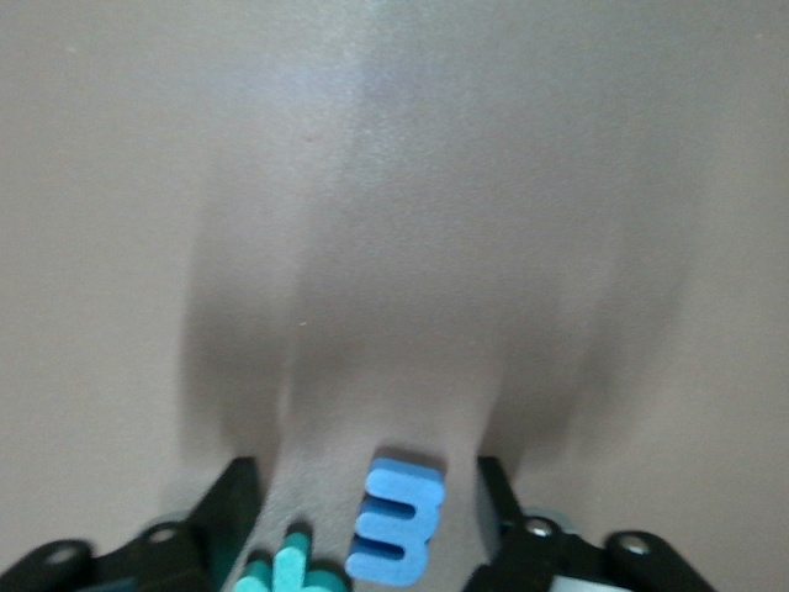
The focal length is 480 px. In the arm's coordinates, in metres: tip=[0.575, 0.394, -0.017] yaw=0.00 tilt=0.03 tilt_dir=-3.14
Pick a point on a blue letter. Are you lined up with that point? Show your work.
Blue letter: at (397, 521)
Spot straight below the gripper: (365, 471)
Offset right in the picture ~ 0.011 m
Offset up in the picture ~ -0.006 m
Picture right, in the arm's axes = (cos(yaw), sin(yaw)) = (cos(0.00), sin(0.00)) = (1.000, 0.000)
Picture up, in the arm's axes = (-sin(yaw), cos(yaw)) = (0.000, 1.000)
Move = offset right * picture right + offset up * picture up = 0.011 * (1.000, 0.000) + (-0.006) * (0.000, 1.000) = (0.011, -0.006) m
Target = tip + move = (0.575, 0.394) + (0.011, -0.006) = (0.586, 0.388) m
Length of the move = sqrt(0.011**2 + (-0.006)**2) = 0.013 m
Lined up (within 0.02 m)? 0.013 < 0.02, so yes
